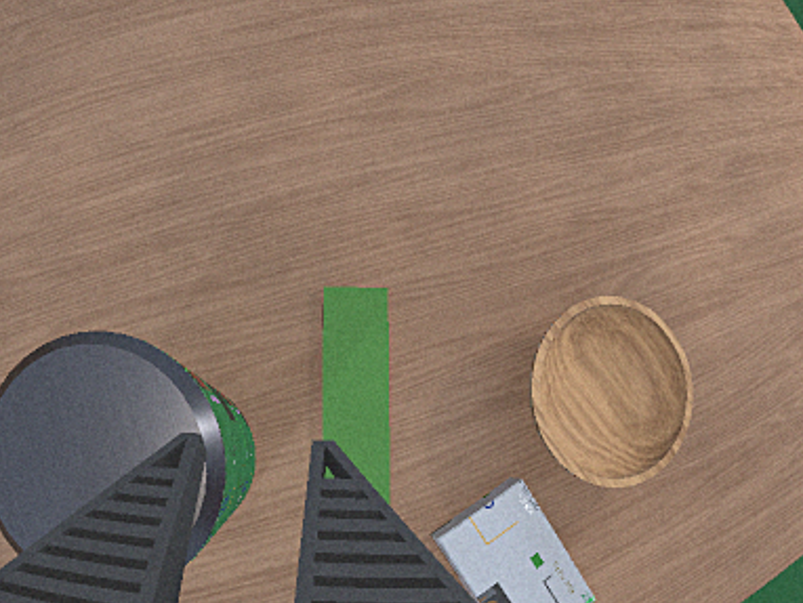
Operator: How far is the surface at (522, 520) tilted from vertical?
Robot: about 90 degrees
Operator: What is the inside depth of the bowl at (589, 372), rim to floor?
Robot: about 2.0 centimetres
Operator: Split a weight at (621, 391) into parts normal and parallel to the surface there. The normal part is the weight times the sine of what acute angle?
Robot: about 89 degrees
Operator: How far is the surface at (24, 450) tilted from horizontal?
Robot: about 0 degrees
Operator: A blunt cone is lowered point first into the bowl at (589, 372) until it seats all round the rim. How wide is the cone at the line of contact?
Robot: about 8.2 centimetres
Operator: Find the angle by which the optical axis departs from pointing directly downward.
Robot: about 17 degrees
